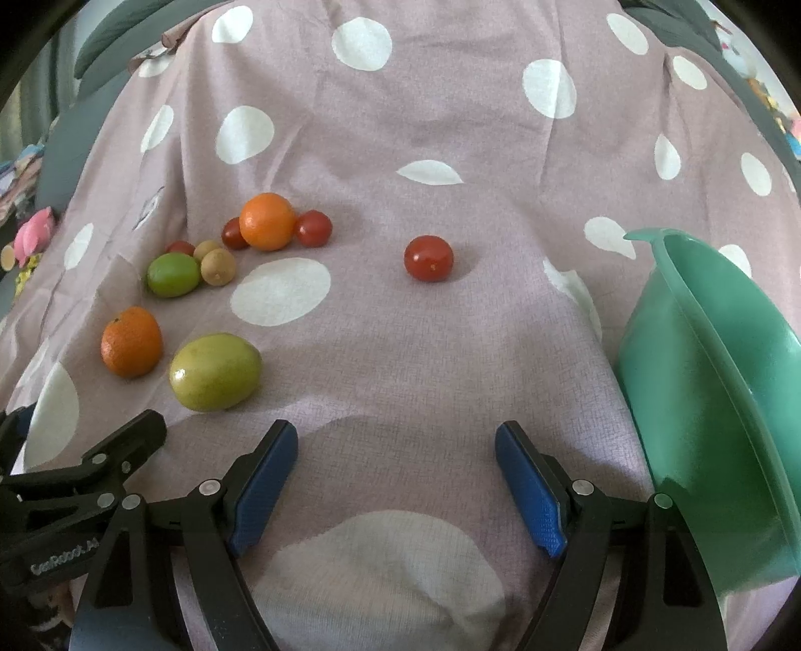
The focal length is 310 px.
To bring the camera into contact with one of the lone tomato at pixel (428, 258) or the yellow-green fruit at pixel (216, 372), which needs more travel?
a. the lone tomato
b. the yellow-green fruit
a

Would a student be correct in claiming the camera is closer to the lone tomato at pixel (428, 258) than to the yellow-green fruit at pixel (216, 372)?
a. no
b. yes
a

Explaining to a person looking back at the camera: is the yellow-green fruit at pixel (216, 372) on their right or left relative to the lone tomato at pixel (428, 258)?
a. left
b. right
b

